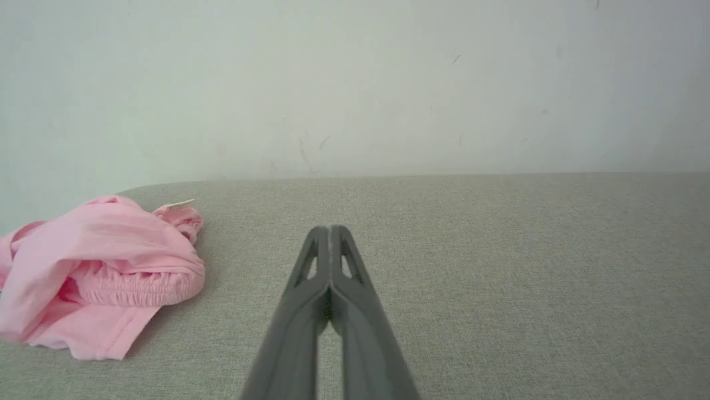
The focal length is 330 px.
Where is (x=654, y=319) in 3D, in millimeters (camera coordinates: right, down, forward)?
(220, 88, 246)

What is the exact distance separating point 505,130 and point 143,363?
56.3cm

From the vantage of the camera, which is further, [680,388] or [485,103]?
[485,103]

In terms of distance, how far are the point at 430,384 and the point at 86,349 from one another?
0.770 feet

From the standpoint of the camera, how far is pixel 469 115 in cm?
53.7

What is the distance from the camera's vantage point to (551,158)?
1.919 feet

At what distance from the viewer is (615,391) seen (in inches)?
8.11

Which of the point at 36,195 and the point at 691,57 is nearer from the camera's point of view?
the point at 691,57

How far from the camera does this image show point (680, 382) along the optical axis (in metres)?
0.21

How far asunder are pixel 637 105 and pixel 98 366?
2.470 ft

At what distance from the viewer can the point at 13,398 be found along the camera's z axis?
0.683 ft

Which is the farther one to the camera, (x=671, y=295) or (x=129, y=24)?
(x=129, y=24)

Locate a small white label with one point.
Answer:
[181,204]

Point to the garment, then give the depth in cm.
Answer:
(95,271), 23.3 cm

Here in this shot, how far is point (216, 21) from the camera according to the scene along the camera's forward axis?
44.6 cm

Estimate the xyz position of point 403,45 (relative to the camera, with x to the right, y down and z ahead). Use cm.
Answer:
(6.9, -22.2, 47.2)

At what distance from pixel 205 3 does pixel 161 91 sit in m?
0.16

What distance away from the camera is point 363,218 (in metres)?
0.36

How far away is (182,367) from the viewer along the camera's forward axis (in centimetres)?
22.2
